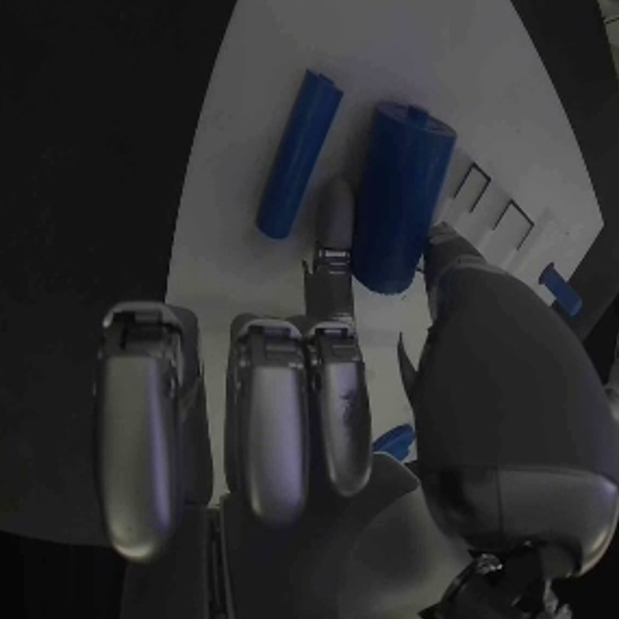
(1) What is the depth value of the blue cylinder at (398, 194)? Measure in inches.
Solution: It's 4 in away.
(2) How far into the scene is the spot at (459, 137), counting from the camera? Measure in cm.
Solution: 12 cm from the camera.
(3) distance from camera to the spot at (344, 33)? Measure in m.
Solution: The depth is 0.09 m.
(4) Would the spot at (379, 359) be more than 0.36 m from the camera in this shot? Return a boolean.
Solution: False
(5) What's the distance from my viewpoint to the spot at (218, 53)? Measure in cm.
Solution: It's 8 cm away.
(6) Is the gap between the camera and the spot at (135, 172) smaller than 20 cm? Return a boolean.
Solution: True
